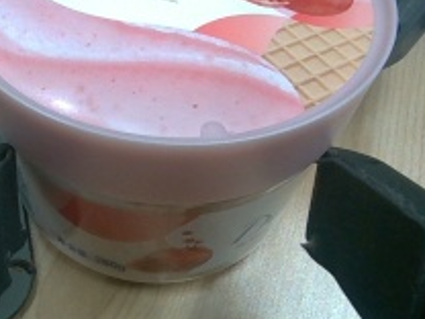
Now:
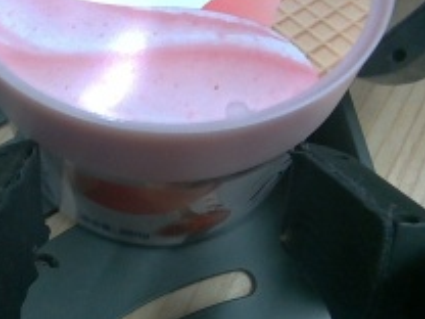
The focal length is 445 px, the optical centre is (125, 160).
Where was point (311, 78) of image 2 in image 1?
moved
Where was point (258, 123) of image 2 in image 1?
moved
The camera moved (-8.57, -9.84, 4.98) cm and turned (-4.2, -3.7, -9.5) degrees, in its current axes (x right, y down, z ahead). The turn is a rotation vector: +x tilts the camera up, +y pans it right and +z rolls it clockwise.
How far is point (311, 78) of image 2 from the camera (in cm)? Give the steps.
Same point in image 1: it moved, so can't triangulate
Depth: about 8.3 cm
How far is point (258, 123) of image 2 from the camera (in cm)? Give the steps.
Same point in image 1: it moved, so can't triangulate
Depth: about 8.1 cm
